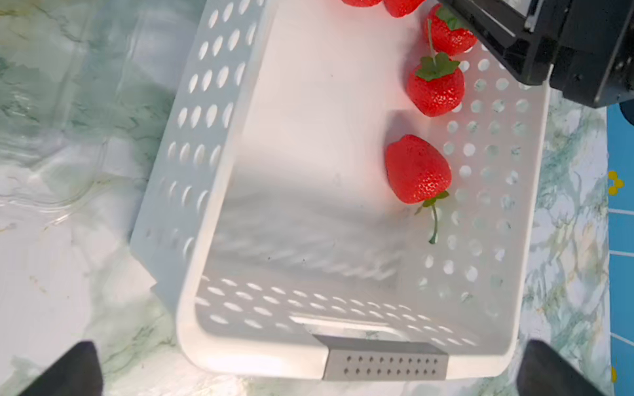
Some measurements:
**From this vantage point, how far off is the spot at x=48, y=323? No need to be exact.**
around 187 millimeters

**The white perforated basket seen at x=194, y=127 or the spot at x=496, y=98, which one's closer?**
the white perforated basket seen at x=194, y=127

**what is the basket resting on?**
a marble-patterned surface

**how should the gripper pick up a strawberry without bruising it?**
gently, with light grip force

**Which is more close to camera, the spot at x=144, y=312 or the spot at x=55, y=160?**
the spot at x=55, y=160

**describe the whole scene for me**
A white basket with holes in its sides sits on a green and white marble-patterned surface, with several red strawberries inside along one side. Black gripper parts reach in at the top right, and a clear plastic container is on the left. There's a blue patterned area at the right edge.

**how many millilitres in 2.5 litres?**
2500 ml

